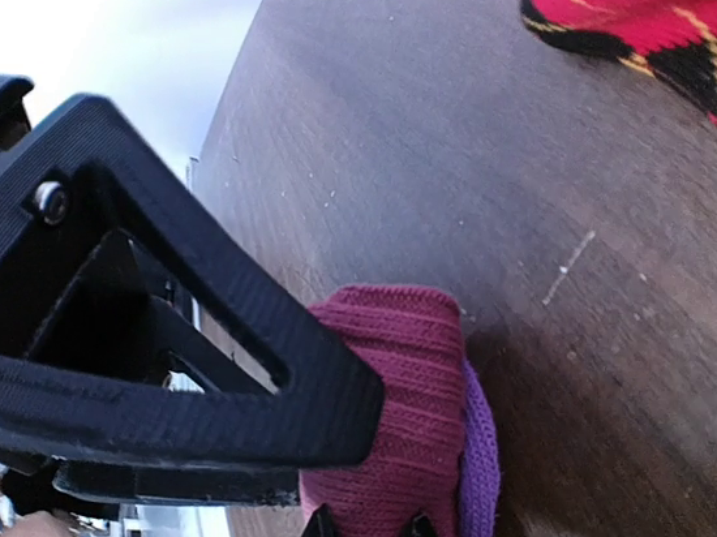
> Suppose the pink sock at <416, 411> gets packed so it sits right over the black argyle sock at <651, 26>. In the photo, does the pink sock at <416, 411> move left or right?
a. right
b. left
a
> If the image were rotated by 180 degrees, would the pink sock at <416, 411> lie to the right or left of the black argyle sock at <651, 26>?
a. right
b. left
a
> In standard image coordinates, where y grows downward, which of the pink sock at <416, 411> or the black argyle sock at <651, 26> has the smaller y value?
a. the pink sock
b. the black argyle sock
b
